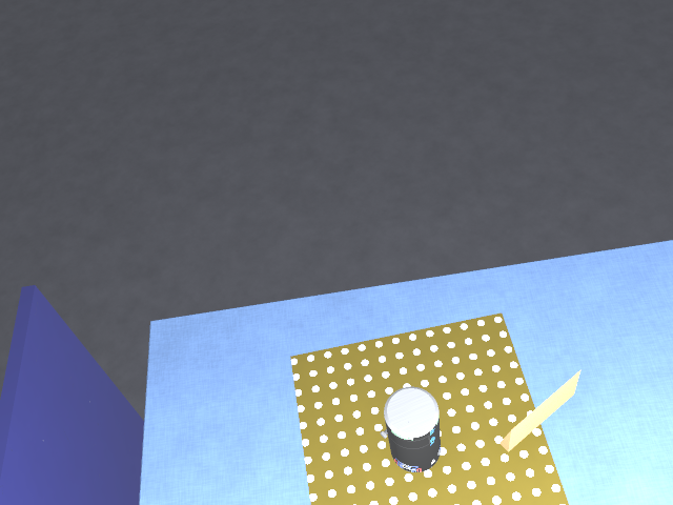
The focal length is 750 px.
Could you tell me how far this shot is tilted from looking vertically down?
37 degrees
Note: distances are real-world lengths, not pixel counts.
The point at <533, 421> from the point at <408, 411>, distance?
7.2 in
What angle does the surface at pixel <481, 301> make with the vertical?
90 degrees
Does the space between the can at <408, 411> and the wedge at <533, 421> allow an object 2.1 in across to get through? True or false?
True
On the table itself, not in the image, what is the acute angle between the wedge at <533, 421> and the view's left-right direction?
38 degrees
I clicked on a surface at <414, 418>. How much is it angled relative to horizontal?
0 degrees
